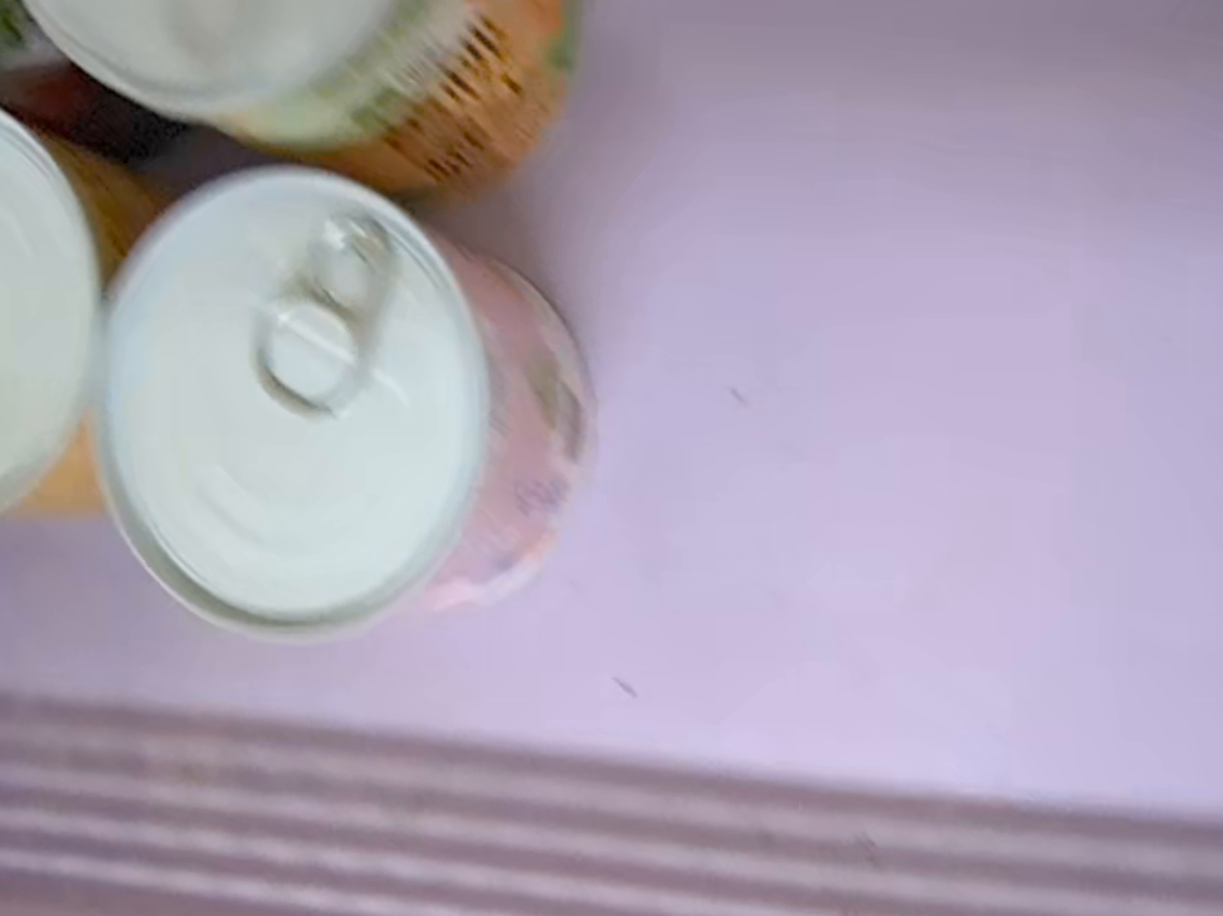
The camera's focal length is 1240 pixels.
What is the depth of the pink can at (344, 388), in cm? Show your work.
True size ~ 7.3 cm
Edge pixels: (244, 628), (414, 222)
Apparent size = sqrt((414 - 244)**2 + (628 - 222)**2) = 440 px
Distance from the camera = focal length * true size / apparent size = 1240 * 7.3 / 440 = 20.6 cm
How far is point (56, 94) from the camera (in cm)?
24.7
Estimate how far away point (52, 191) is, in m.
0.225
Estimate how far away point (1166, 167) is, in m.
0.241
